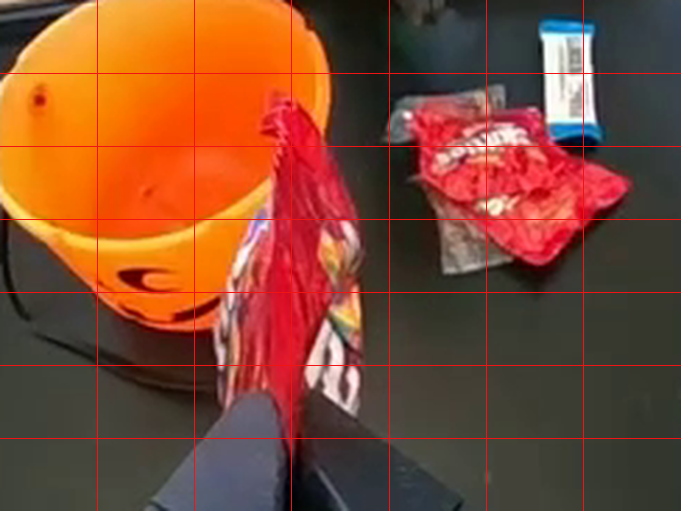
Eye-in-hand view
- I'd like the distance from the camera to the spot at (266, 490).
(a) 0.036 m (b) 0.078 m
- b
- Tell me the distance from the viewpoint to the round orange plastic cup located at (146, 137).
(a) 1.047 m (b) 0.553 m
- b
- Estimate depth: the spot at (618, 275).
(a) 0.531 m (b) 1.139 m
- a
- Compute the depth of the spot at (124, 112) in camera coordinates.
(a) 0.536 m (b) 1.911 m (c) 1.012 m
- a
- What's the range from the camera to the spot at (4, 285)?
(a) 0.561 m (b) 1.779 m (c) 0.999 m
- a
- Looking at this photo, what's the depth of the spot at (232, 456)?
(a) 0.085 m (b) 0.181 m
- a
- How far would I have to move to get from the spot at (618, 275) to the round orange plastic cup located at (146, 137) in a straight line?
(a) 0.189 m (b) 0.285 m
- b
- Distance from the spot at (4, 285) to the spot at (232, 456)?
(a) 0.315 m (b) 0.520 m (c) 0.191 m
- b
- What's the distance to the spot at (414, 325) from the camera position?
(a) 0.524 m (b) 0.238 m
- a
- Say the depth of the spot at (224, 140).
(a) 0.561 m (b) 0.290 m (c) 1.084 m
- a
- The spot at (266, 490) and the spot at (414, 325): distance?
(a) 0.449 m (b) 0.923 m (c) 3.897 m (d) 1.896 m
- a
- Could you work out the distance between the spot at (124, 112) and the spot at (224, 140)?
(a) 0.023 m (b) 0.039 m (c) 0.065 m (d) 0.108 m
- c
